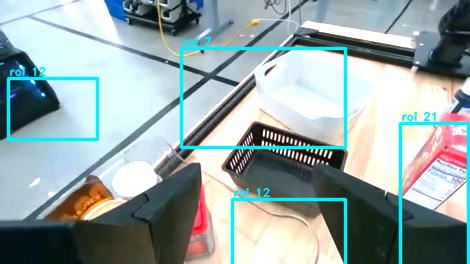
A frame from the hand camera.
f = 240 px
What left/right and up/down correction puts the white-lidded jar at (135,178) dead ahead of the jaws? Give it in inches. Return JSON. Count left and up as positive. {"left_in": 4.8, "up_in": -3.2}
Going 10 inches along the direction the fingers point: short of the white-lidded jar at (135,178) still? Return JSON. {"estimate": false}
